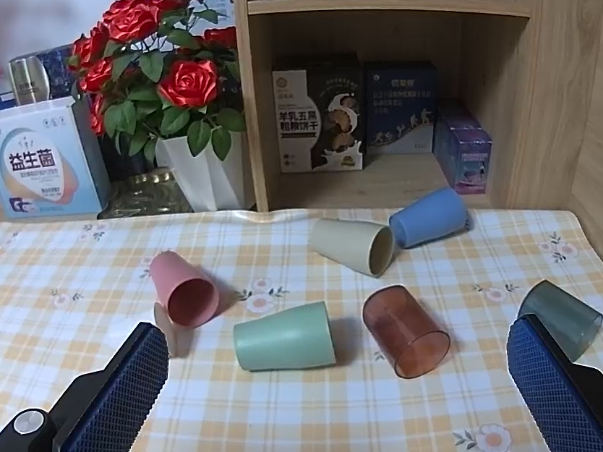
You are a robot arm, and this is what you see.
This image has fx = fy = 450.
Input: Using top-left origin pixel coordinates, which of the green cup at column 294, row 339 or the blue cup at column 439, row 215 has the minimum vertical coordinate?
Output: the blue cup
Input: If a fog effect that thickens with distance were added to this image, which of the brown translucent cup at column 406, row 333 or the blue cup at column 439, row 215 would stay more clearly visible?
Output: the brown translucent cup
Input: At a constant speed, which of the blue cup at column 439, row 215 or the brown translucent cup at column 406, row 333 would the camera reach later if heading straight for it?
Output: the blue cup
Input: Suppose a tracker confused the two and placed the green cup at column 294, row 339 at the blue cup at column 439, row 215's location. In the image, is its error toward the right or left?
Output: right
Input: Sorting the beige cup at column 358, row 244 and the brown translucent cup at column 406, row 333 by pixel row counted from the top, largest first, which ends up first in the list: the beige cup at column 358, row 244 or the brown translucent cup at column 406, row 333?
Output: the brown translucent cup
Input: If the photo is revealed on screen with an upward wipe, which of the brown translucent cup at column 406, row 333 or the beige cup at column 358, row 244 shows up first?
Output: the brown translucent cup
